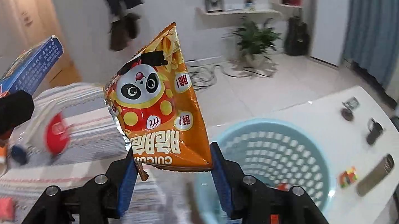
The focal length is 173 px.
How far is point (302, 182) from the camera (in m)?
0.285
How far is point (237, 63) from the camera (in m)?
1.820
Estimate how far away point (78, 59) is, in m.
1.636
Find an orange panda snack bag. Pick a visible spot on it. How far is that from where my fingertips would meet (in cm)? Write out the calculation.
Where the fingertips would meet: pixel (177, 153), depth ≈ 12.9 cm
Orange panda snack bag: pixel (159, 103), depth ≈ 10.6 cm
Forward = object depth - fingertip depth = 10.6 - 12.9 = -2.3 cm
Right of the fingertips ≈ -1.1 cm
Down from the fingertips ≈ -3.8 cm
Total distance = √(forward² + right² + down²) = √((-2.3)² + (-1.1)² + (-3.8)²) = 4.6 cm
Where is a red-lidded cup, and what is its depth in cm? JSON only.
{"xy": [56, 133], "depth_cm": 24.5}
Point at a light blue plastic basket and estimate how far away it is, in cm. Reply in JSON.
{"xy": [313, 147], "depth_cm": 26.4}
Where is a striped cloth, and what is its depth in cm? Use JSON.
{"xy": [87, 125], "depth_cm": 30.2}
